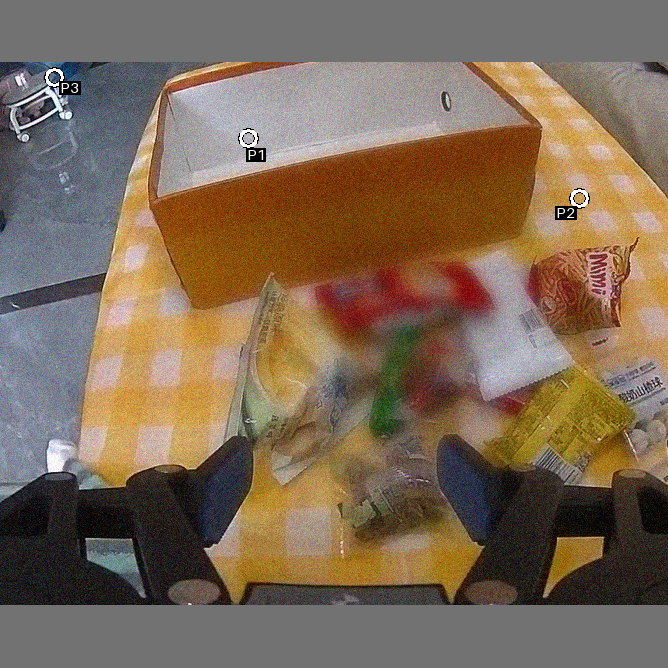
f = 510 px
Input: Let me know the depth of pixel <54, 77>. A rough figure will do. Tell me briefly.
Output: 1.57 m or so.
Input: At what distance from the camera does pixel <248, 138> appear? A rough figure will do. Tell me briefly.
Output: I'd say 0.51 m.
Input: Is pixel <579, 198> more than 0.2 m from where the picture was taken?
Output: yes
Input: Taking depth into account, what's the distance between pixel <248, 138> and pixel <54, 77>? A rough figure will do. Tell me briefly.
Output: About 1.65 m, straight-line.
